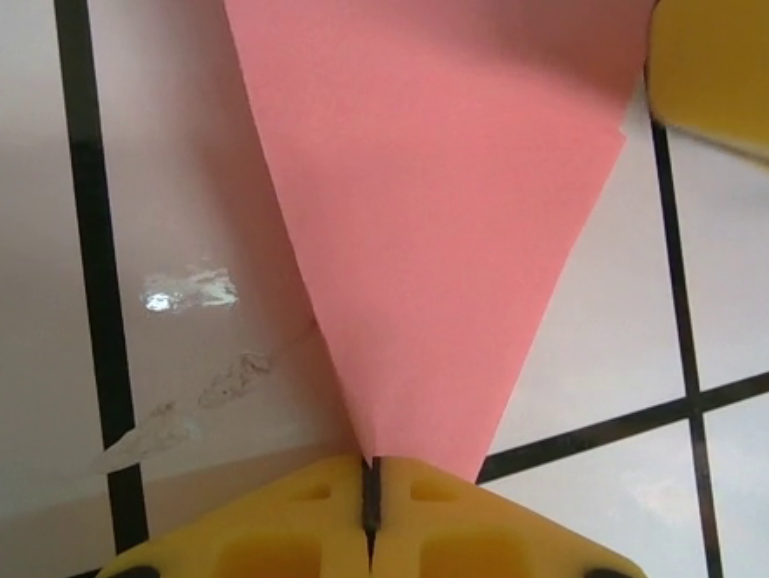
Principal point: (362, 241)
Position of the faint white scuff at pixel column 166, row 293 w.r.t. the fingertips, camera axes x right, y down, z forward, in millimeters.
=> (-26, -28, -7)
